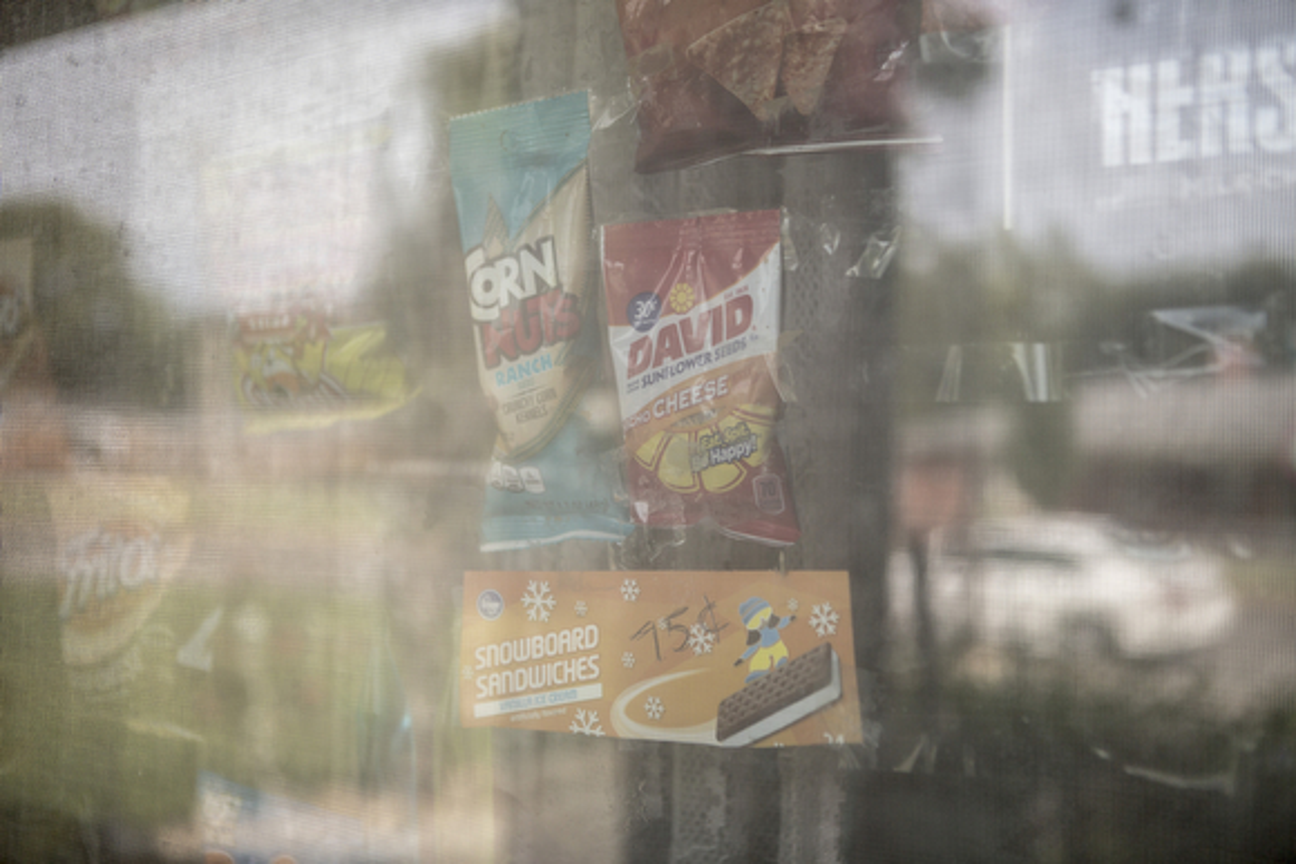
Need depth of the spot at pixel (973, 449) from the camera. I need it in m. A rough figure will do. 0.36 meters
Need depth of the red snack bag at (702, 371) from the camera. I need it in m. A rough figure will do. 0.40 meters
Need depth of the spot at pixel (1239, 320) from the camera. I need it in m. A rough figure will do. 0.33 meters
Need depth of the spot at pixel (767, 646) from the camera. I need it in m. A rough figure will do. 0.39 meters
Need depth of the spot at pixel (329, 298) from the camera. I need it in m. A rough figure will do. 0.47 meters
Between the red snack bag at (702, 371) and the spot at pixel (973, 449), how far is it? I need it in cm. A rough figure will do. 12 centimeters
